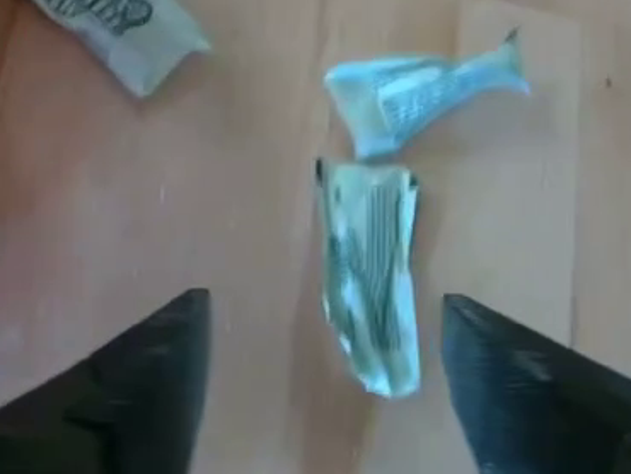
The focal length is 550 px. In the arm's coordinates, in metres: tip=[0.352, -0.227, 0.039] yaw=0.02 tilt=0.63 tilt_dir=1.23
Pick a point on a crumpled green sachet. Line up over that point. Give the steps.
Crumpled green sachet: pixel (370, 277)
Where the gripper would land: (287, 332)
Error right in the picture ≈ 0.022 m
Error up in the picture ≈ 0.015 m
Picture right, in the arm's axes = (cos(yaw), sin(yaw)) = (cos(0.02), sin(0.02)) = (1.000, 0.020)
Picture up, in the arm's axes = (-sin(yaw), cos(yaw)) = (-0.020, 1.000)
Move = error right · picture right + error up · picture up = 0.022 · (1.000, 0.020) + 0.015 · (-0.020, 1.000) = (0.022, 0.015) m
New position = tip + move = (0.352, -0.227) + (0.022, 0.015) = (0.374, -0.212) m
Length of the move = √(0.022² + 0.015²) = 0.027 m
Lined up to begin with (within 0.02 m)? 0.027 ≥ 0.02, so no
